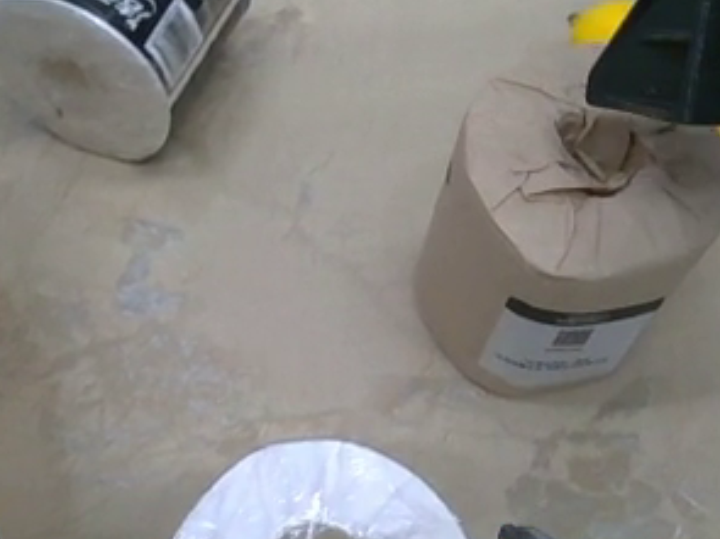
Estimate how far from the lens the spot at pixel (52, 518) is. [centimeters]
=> 39.5 cm
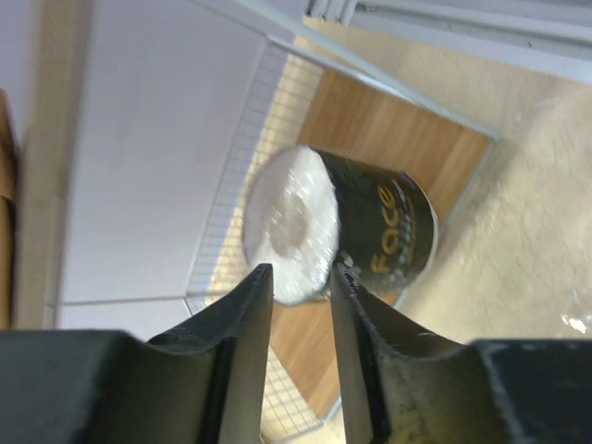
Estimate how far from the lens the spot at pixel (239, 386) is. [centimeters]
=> 7.0 cm
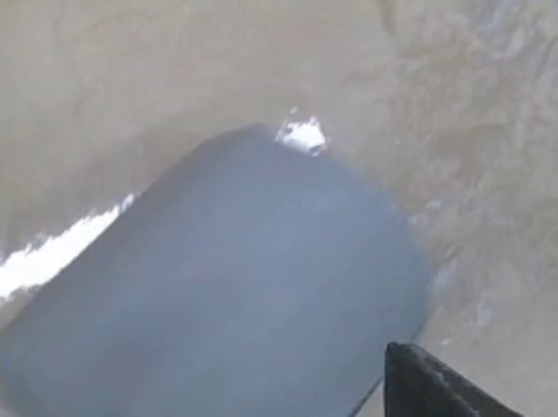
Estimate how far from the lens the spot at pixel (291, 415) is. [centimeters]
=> 23.7 cm
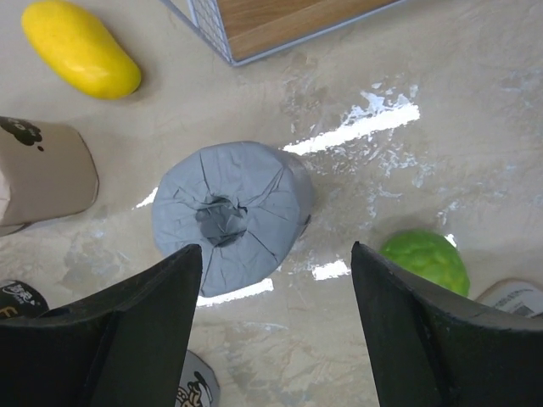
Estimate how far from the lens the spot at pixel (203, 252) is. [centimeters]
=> 23.3 cm
